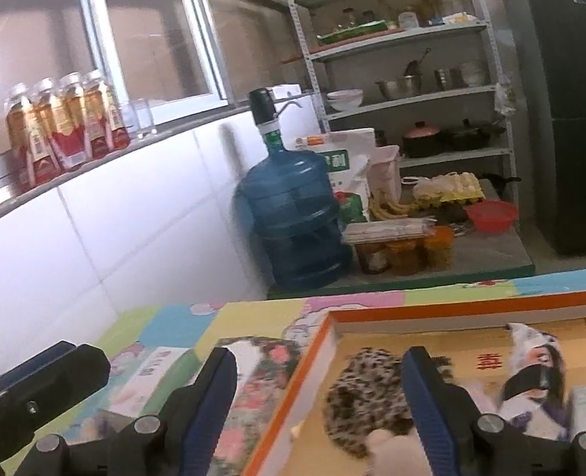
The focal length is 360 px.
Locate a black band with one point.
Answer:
(537, 382)

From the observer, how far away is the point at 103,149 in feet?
2.04

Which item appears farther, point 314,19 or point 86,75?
point 314,19

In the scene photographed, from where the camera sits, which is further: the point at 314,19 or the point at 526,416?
the point at 314,19

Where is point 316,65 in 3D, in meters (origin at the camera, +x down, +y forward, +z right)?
(-0.966, 1.847, 0.117)

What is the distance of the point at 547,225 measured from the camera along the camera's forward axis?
1644mm

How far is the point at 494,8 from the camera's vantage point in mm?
1540

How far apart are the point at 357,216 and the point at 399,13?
1.40m

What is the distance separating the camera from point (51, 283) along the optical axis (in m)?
0.49

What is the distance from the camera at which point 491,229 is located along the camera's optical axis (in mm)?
1030

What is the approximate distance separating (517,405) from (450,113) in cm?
209.1

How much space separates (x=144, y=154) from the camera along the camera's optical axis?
0.73 m

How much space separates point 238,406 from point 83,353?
5.81 inches

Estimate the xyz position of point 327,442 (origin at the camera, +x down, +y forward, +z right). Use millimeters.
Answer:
(155, 240, 24)

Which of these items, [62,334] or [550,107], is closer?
[62,334]

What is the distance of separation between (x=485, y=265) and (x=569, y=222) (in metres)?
1.09

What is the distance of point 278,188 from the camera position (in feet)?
3.30

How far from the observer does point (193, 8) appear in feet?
3.56
